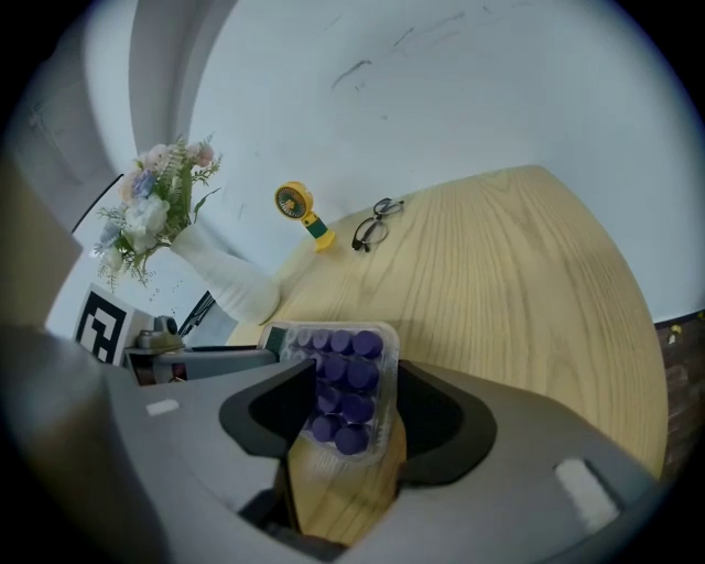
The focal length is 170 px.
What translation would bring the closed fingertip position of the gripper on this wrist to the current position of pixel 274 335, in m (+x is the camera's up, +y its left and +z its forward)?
(-0.004, 0.074, 0.047)

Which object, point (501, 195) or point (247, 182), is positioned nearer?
point (501, 195)

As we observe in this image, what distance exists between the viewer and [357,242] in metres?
0.243

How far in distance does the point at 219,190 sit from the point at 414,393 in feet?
2.624

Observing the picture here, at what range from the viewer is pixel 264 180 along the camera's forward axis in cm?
39.5

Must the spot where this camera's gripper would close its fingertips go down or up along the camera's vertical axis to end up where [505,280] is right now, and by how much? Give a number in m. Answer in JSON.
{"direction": "up", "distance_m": 0.052}

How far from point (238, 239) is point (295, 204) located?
681mm

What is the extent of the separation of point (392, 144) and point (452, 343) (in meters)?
0.307

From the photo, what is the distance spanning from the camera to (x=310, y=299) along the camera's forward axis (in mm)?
242

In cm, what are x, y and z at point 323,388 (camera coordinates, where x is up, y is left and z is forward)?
(-7.0, 2.1, 9.5)

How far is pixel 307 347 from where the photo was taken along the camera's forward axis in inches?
4.54

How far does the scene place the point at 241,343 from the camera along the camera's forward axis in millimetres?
276

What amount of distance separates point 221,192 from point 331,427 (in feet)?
2.548

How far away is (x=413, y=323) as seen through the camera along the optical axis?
128mm

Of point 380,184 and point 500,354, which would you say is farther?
point 380,184

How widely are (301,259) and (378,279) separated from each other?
255mm

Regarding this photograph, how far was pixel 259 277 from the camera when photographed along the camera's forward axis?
10.19 inches

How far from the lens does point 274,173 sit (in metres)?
0.369

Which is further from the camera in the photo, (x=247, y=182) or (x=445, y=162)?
(x=247, y=182)

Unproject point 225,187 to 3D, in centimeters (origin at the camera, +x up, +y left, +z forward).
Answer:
(33.6, 47.7, 47.2)

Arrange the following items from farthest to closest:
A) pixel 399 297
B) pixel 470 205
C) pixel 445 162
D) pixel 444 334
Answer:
1. pixel 445 162
2. pixel 470 205
3. pixel 399 297
4. pixel 444 334

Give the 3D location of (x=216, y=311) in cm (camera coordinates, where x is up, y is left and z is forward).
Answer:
(-19.8, 85.8, 84.4)

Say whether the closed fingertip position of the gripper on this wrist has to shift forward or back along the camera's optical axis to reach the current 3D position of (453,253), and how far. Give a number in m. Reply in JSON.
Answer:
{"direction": "forward", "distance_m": 0.043}

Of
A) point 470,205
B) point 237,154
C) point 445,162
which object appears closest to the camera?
point 470,205

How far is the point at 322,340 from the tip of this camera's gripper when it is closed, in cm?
1.9

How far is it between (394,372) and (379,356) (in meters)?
0.013

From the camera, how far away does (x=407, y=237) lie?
208 mm
